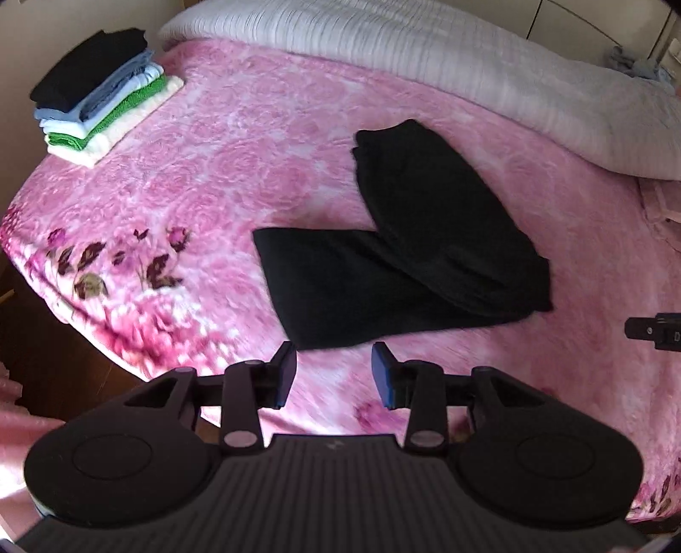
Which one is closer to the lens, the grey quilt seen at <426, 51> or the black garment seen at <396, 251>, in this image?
Looks like the black garment.
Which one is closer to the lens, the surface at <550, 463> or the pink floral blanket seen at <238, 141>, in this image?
Looks like the surface at <550, 463>.
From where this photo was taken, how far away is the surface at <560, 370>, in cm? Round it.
It's roughly 39 centimetres from the lens.
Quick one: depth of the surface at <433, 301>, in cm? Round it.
Estimated at 42 centimetres.
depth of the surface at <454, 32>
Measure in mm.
That's 677 millimetres.
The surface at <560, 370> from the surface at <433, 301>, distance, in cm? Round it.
Roughly 25 centimetres.
